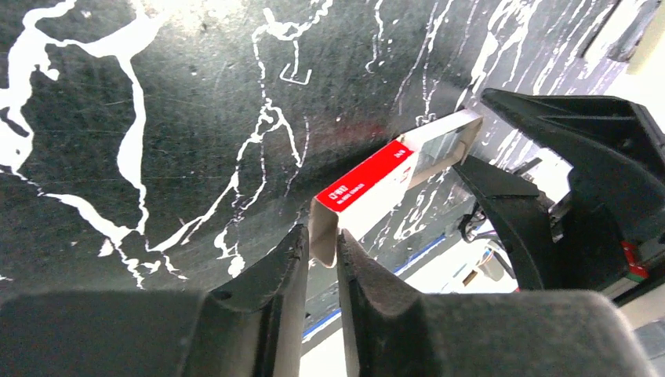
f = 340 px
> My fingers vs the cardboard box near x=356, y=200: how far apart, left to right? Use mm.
16 millimeters right
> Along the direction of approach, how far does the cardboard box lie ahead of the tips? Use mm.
about 13 millimeters
